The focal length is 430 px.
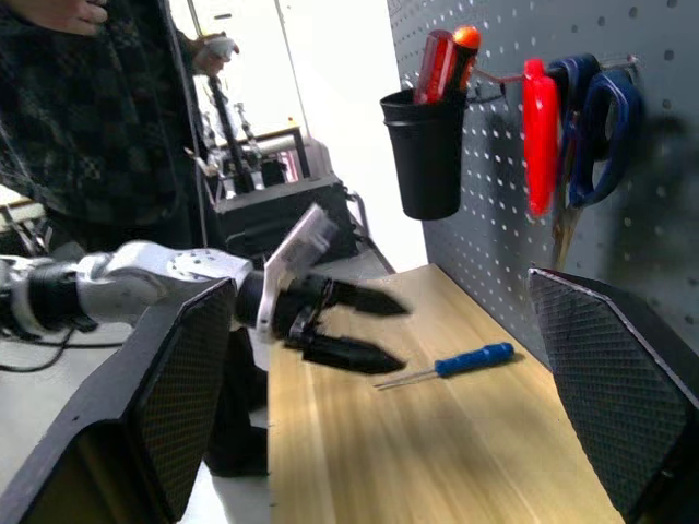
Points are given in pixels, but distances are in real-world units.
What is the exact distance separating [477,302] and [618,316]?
533 millimetres

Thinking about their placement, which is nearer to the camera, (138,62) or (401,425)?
(401,425)

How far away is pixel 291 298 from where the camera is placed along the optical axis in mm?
366

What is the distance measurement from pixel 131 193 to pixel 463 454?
752 mm

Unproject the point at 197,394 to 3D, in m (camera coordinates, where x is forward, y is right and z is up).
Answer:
(0.076, -0.026, -0.024)

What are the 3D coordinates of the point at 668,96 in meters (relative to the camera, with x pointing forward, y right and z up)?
(0.221, 0.167, 0.085)

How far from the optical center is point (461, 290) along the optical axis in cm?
62.0

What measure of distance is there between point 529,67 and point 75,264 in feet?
1.24

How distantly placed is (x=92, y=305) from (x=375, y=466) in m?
0.28

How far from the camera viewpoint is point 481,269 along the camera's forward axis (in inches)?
21.73

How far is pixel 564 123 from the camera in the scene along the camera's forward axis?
0.26 metres

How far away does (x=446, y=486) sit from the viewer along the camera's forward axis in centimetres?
33.2

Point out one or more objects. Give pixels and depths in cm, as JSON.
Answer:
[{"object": "person", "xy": [98, 109], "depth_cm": 77.7}]

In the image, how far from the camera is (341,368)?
1.298 feet

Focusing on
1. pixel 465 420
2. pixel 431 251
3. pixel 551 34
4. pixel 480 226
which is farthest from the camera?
pixel 431 251

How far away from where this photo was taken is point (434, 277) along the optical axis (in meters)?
0.68

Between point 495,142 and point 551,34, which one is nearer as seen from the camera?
point 551,34

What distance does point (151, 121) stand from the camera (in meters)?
0.83
